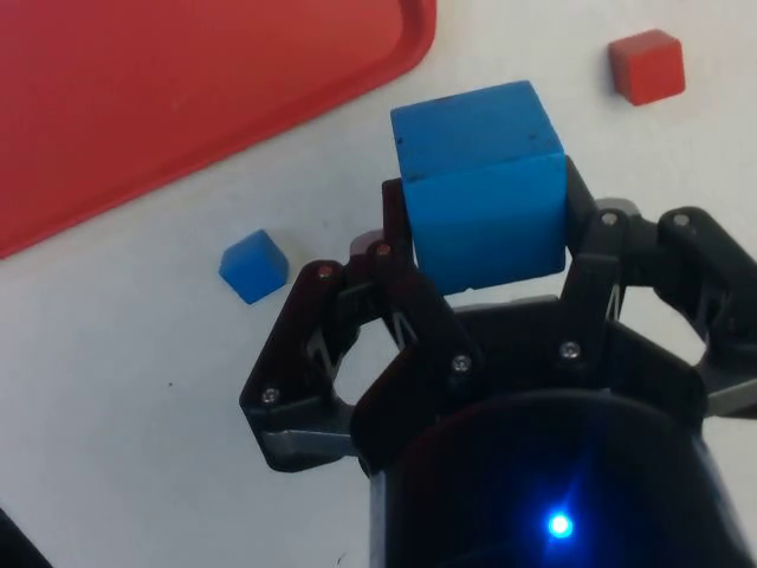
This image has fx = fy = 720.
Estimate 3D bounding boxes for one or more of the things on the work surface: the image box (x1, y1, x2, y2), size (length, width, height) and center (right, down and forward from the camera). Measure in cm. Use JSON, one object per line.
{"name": "red cube", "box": [609, 30, 686, 105], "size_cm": [3.2, 3.1, 3.2], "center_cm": [14.2, -11.7, 38.9]}

